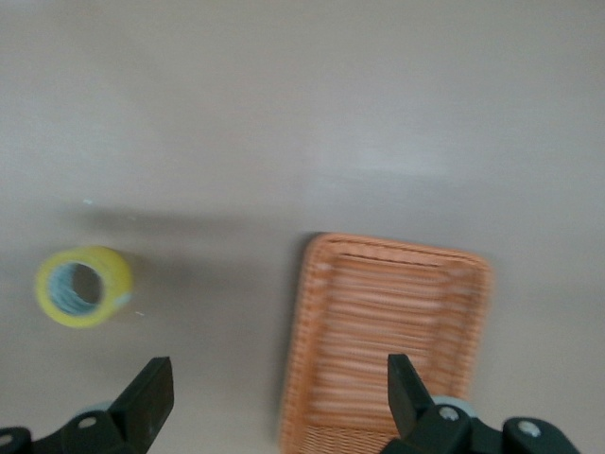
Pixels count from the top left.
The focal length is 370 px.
Q: Estimate the camera's range to pixel x=486, y=115.
A: about 51.4 centimetres
Q: What's the range from the camera to the tape?
A: about 54.5 centimetres
Q: Locate the basket and estimate the distance from the camera (cm).
A: x=388, y=330, 54.4 centimetres
